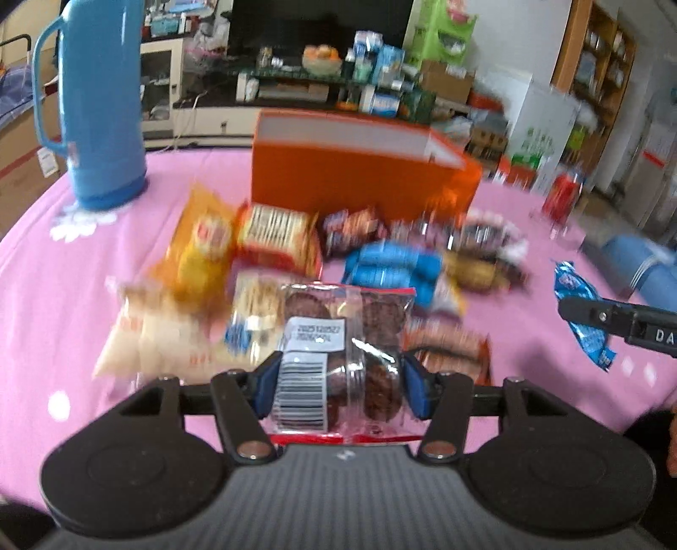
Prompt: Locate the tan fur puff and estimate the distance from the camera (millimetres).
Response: This photo doesn't show any tan fur puff.

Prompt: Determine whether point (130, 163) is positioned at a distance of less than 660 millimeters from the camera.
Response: yes

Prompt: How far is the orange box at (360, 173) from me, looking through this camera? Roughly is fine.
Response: 332 millimeters

